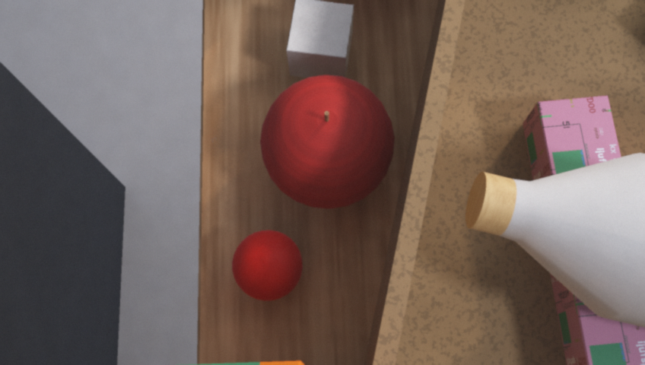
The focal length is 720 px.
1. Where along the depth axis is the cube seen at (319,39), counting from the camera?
The cube seen at (319,39) is at a depth of 0.462 m.
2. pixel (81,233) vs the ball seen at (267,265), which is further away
Of pixel (81,233) and the ball seen at (267,265), the one sitting further away is pixel (81,233).
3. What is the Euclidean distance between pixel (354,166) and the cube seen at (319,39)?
Going straight from pixel (354,166) to the cube seen at (319,39) covers 0.100 m.
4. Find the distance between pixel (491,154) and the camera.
The distance from the camera to pixel (491,154) is 0.476 m.
